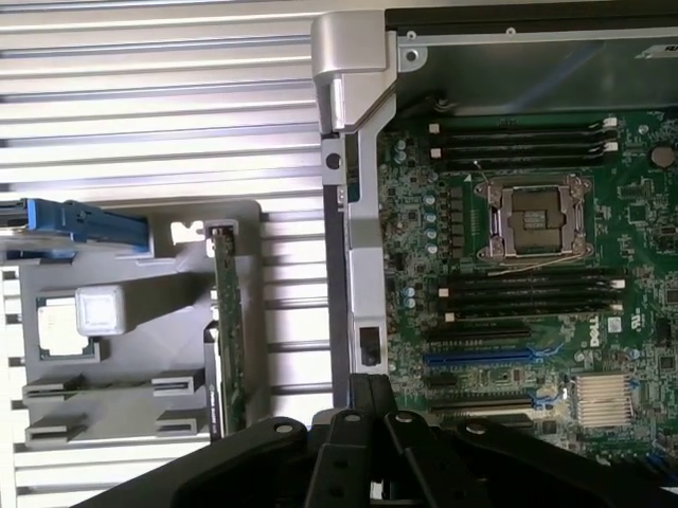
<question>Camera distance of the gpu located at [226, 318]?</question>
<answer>about 0.312 m</answer>
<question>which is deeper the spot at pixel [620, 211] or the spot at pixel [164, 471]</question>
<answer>the spot at pixel [620, 211]</answer>
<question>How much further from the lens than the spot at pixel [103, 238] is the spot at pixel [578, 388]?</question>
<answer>about 0.079 m</answer>
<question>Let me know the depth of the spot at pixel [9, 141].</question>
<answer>about 0.377 m</answer>
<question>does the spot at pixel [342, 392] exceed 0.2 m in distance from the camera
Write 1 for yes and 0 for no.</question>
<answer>1</answer>
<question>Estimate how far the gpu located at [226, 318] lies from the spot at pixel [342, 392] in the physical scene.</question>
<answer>about 0.124 m</answer>
